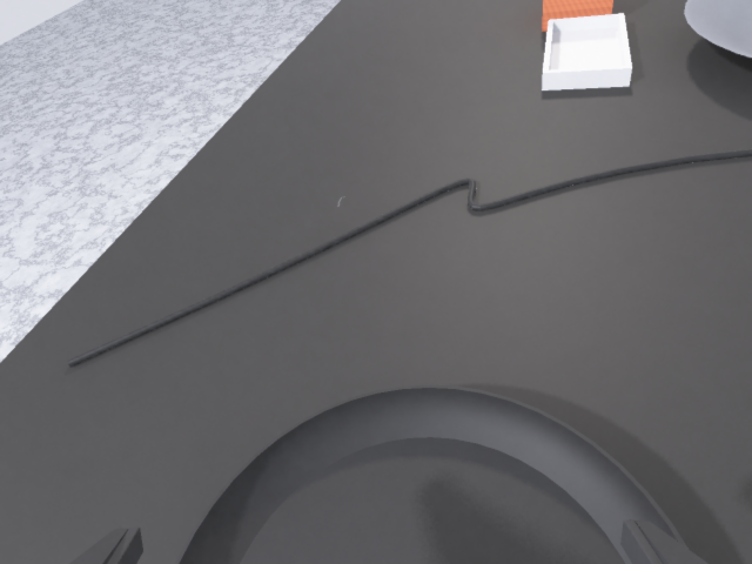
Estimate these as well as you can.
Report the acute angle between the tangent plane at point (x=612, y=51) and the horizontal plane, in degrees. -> 0
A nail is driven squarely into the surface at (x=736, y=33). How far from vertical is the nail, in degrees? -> 23
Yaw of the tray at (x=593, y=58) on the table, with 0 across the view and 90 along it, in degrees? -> 75
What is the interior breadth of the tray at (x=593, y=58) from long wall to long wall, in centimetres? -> 4.4
